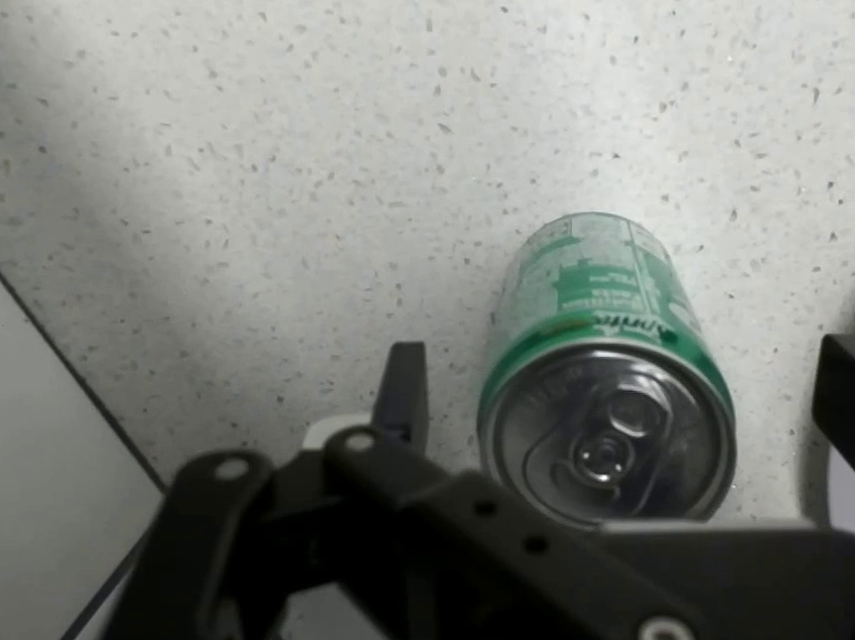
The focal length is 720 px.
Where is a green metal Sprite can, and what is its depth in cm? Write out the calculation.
Position in the image: (604, 401)
Edge pixels: (488, 375), (713, 361)
Apparent size = sqrt((713 - 488)**2 + (375 - 361)**2) = 225 px
Real size ~ 4.8 cm
Distance = focal length * real size / apparent size = 720 * 4.8 / 225 = 15.4 cm
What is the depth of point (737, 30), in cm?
21.7
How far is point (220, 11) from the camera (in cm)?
23.1
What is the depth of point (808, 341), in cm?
25.1
